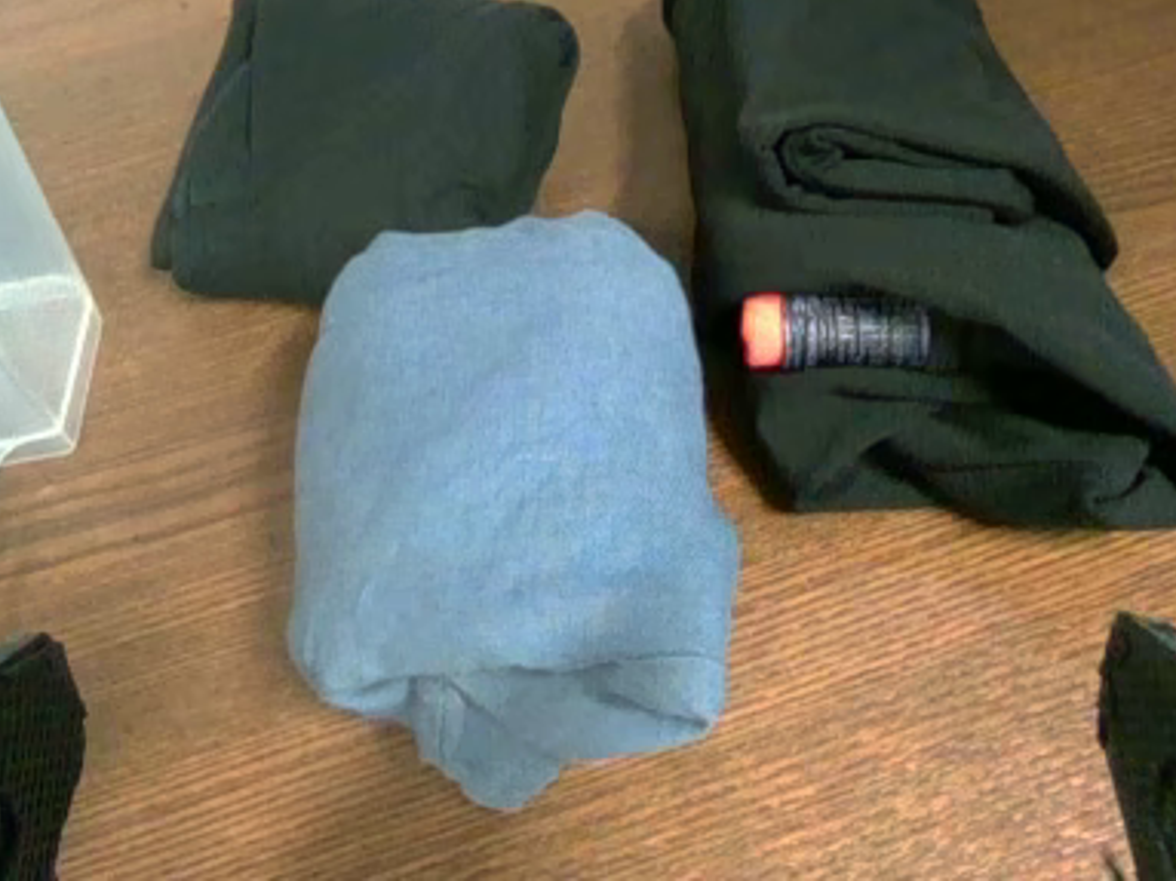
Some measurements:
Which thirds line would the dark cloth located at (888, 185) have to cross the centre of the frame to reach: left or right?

left

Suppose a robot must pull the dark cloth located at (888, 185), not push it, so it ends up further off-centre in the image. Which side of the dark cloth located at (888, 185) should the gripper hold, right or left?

right

